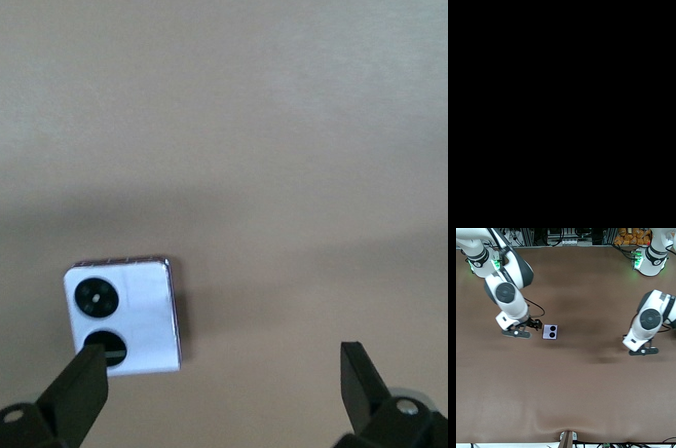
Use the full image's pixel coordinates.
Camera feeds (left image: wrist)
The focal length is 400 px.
### Estimate how much forward motion is left before the fingertips draw level with the phone near [122, 315].
11.0 centimeters in the pointing direction.

### The gripper must shift which way to line up with the phone near [122, 315], left or right?
Left.

